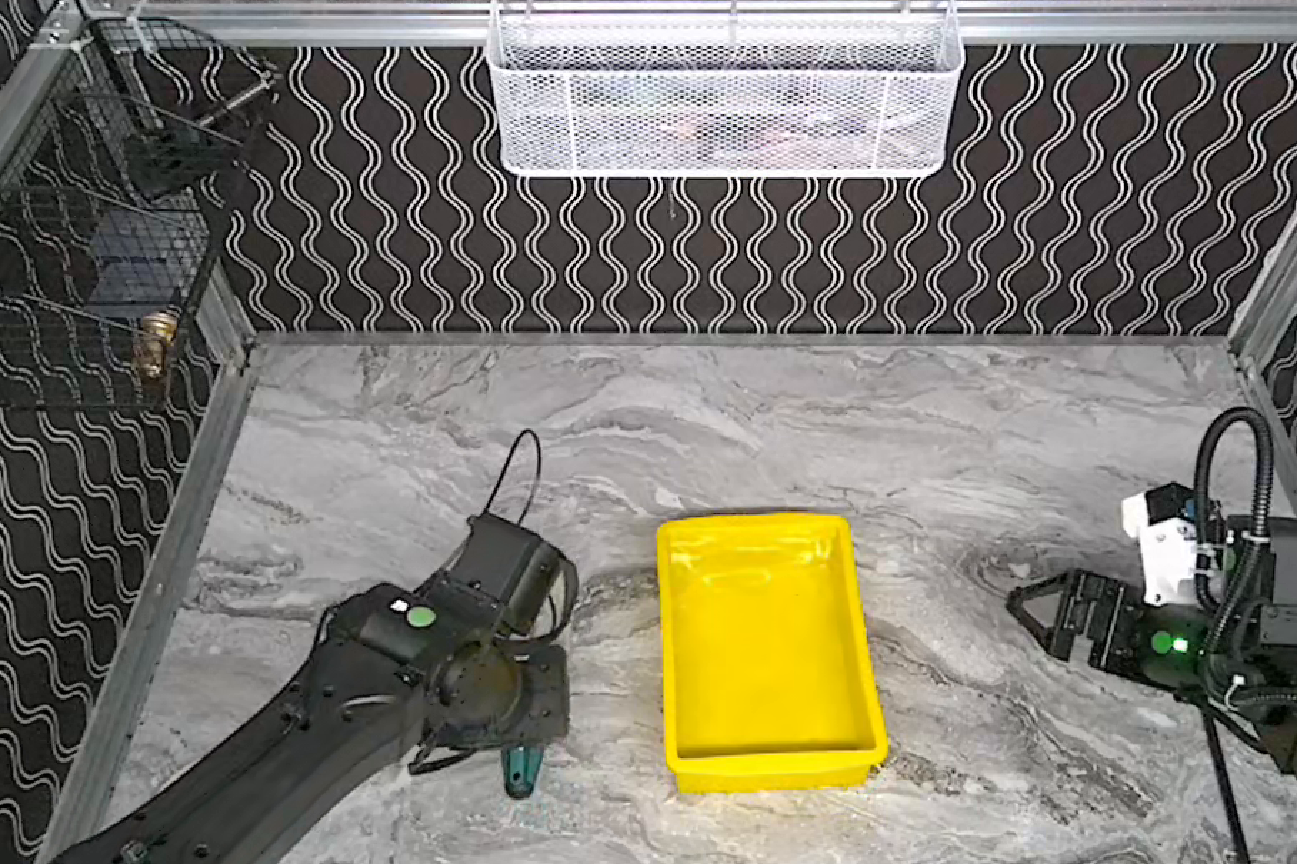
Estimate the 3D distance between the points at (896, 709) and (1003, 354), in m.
0.472
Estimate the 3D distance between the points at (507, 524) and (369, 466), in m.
0.510
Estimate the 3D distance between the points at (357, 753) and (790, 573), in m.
0.577
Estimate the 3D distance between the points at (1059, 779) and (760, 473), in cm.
40.7
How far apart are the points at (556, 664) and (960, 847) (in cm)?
37.9
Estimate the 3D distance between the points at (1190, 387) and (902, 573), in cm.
43.2
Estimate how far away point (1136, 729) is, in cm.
93.6
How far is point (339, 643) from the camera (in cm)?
56.9
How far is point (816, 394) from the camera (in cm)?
118.1
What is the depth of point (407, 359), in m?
1.214
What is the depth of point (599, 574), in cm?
102.9
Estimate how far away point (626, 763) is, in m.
0.916
